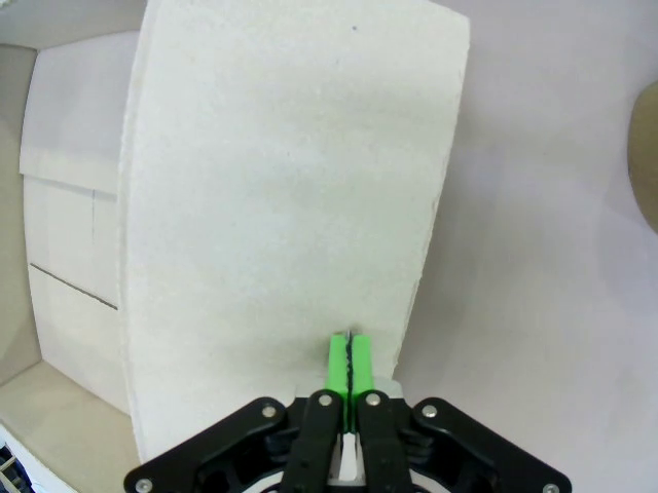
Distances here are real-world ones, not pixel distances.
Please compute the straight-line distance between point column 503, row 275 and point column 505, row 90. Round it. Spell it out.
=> eleven centimetres
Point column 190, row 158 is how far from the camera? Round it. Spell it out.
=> twelve centimetres
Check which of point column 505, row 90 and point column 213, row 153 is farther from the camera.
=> point column 505, row 90
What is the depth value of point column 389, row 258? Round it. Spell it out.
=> thirteen centimetres
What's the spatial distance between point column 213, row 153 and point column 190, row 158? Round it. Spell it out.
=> one centimetre
